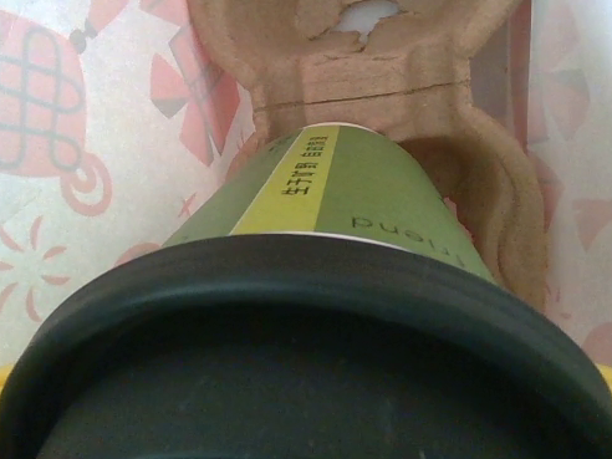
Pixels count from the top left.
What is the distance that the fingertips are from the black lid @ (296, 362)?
0.037 m
